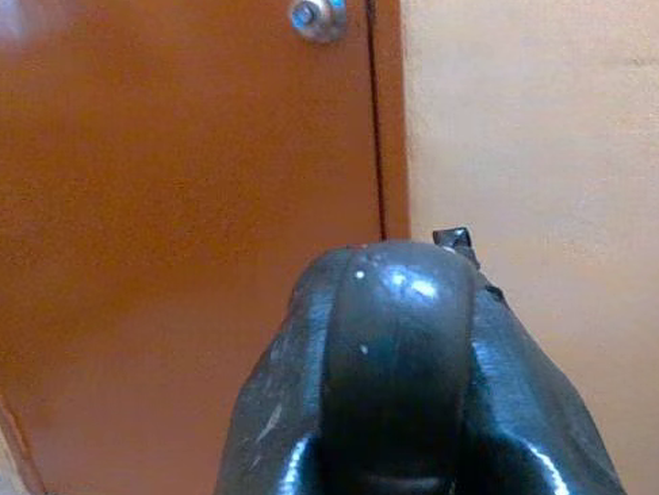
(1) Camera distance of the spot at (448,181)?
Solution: around 0.651 m
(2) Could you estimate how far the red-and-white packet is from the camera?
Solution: no red-and-white packet visible
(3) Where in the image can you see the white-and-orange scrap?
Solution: can't see any white-and-orange scrap
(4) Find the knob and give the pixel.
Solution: (317,12)
